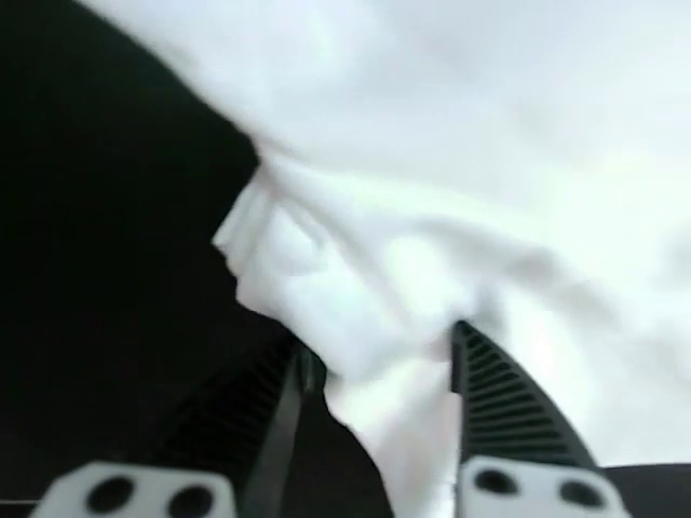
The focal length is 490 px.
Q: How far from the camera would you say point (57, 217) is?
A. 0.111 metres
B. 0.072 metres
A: A
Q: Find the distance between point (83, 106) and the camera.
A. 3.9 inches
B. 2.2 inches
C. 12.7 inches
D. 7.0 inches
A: A
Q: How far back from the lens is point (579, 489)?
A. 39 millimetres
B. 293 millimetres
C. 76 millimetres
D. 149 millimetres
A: C
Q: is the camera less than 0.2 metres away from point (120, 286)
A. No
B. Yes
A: B
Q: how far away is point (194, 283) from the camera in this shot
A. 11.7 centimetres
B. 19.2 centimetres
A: A
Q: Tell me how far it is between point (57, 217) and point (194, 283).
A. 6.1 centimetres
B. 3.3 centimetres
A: B
